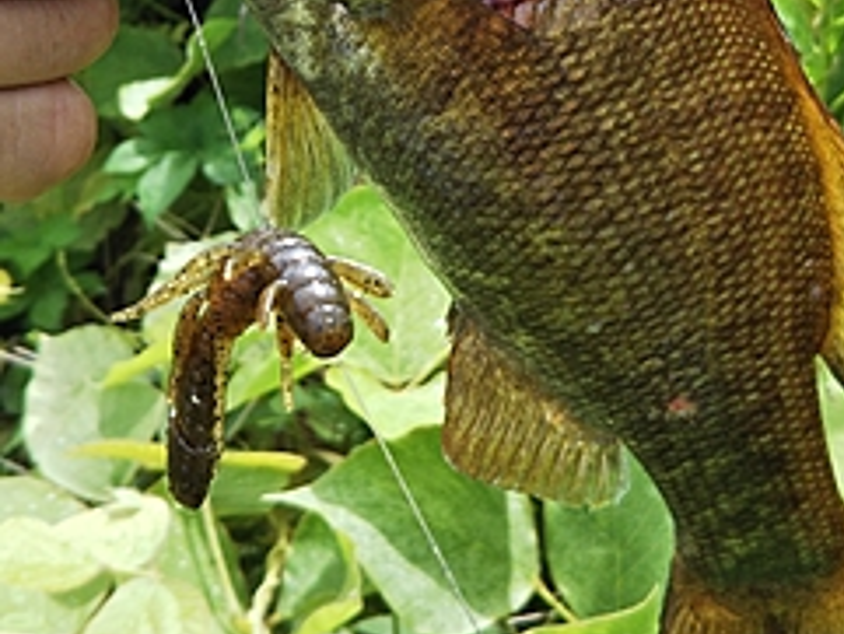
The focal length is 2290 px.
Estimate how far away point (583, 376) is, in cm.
44.1
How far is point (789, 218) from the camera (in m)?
0.44
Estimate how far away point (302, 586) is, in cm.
59.9
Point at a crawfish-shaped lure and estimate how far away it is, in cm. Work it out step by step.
Pixel: (229, 313)
Opposite edges: (169, 485), (316, 250)
Size in pixels = √((316 − 169)² + (485 − 250)²) = 277 px
Actual size ≈ 5.0 cm
Depth = focal length × actual size ÷ size in pixels = 2290 × 5.0 ÷ 277 = 41.3 cm
